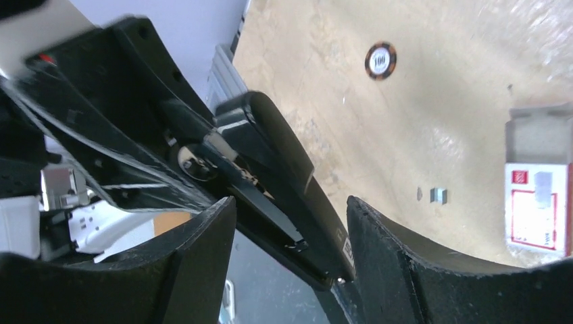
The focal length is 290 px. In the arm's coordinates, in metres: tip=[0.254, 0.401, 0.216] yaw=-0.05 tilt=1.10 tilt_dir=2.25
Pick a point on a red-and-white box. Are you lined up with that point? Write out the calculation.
Red-and-white box: at (538, 182)
Going straight down, the gripper lands at: (462, 183)
Gap right in the picture ≈ 0.058 m
Gap up in the picture ≈ 0.008 m
Picture right, in the arm's axes = (cos(yaw), sin(yaw)) = (cos(-0.05), sin(-0.05)) = (0.999, -0.050)
Picture up, in the arm's axes = (-sin(yaw), cos(yaw)) = (0.050, 0.999)
Move = gap right · picture right + gap up · picture up = 0.058 · (0.999, -0.050) + 0.008 · (0.050, 0.999) = (0.058, 0.005) m
New position = tip + move = (0.254, 0.401) + (0.058, 0.005) = (0.312, 0.406) m
Distance to move = √(0.058² + 0.005²) = 0.058 m
Lined up (within 0.02 m)? 0.058 ≥ 0.02, so no
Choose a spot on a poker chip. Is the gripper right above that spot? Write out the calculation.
Poker chip: at (380, 57)
Going straight down, the gripper lands at: (462, 183)
Gap right in the picture ≈ -0.086 m
Gap up in the picture ≈ 0.130 m
Picture right, in the arm's axes = (cos(yaw), sin(yaw)) = (cos(-0.05), sin(-0.05)) = (0.999, -0.050)
Picture up, in the arm's axes = (-sin(yaw), cos(yaw)) = (0.050, 0.999)
Move = gap right · picture right + gap up · picture up = -0.086 · (0.999, -0.050) + 0.130 · (0.050, 0.999) = (-0.079, 0.134) m
New position = tip + move = (0.254, 0.401) + (-0.079, 0.134) = (0.175, 0.535) m
Distance to move = √((-0.079)² + 0.134²) = 0.156 m
Lined up (within 0.02 m)? 0.156 ≥ 0.02, so no
